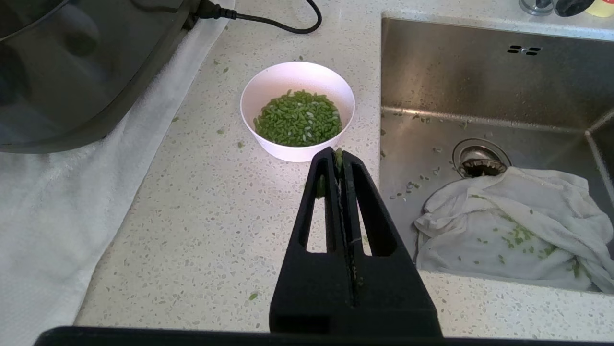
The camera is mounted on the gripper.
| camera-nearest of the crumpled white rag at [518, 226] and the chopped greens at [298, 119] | chopped greens |
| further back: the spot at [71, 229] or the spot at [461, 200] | spot at [461, 200] |
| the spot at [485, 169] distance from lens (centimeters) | 59 |
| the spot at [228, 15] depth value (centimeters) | 47 |
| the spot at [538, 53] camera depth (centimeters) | 53 |
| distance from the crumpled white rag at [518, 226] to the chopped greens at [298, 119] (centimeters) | 41 |
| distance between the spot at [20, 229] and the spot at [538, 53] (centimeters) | 77 |
